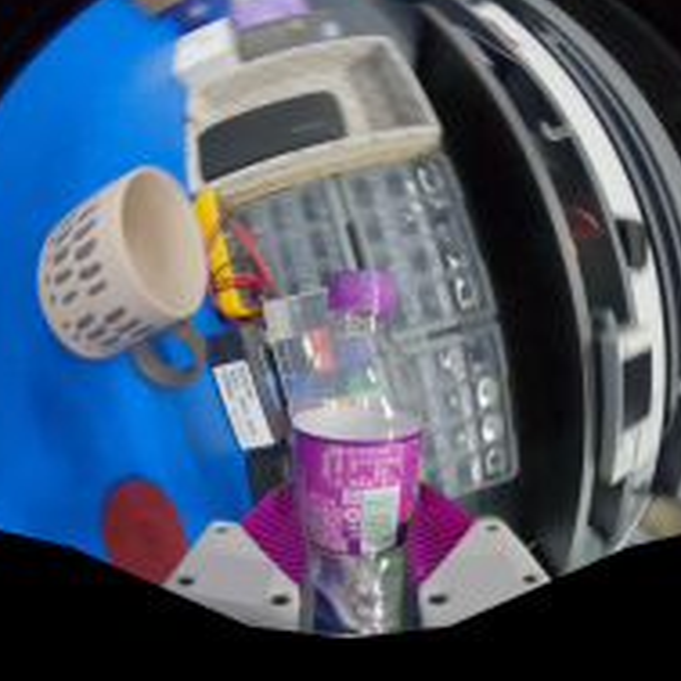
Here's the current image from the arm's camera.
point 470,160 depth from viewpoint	46.9 cm
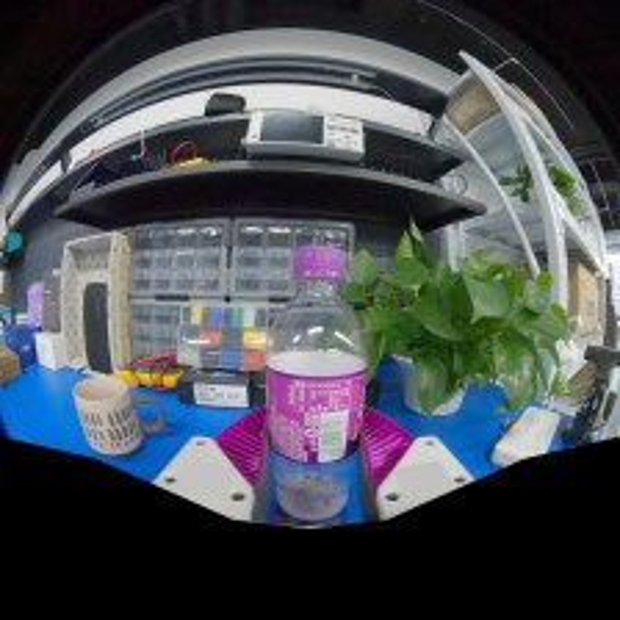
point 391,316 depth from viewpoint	28.7 cm
